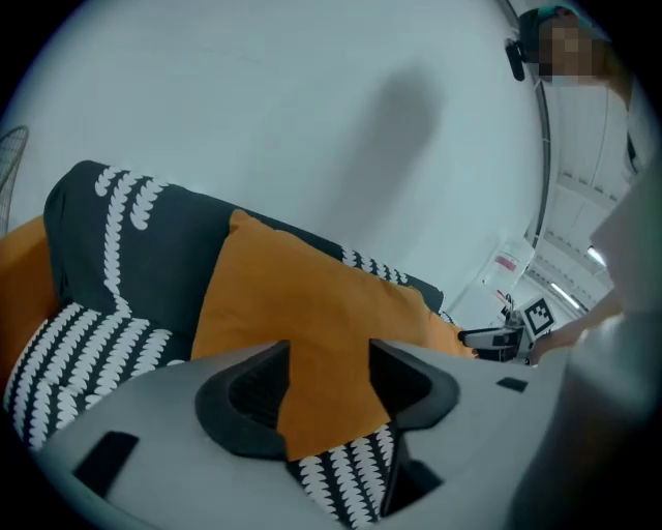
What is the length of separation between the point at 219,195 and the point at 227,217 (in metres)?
0.066

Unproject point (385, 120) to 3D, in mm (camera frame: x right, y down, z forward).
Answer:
(125, -345, 292)

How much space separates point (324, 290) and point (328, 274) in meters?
0.029

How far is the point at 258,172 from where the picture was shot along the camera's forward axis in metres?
0.271

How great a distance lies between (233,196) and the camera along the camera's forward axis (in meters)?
0.276

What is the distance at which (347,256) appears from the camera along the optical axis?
0.410 m

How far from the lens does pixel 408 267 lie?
60.1 cm

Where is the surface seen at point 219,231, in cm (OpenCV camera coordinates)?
(-20.5, -5.6, 24.1)

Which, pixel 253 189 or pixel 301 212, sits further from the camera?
pixel 301 212

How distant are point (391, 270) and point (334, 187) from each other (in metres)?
0.333

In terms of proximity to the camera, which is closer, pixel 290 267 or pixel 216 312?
pixel 216 312

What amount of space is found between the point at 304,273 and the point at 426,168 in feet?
1.569

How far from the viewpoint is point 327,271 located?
0.263 meters

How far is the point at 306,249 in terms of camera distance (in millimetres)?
270

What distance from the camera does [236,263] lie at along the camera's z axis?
0.192m

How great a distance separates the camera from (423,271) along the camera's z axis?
2.174ft

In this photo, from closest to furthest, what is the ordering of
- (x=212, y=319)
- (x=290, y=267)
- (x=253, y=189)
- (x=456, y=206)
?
1. (x=212, y=319)
2. (x=290, y=267)
3. (x=253, y=189)
4. (x=456, y=206)

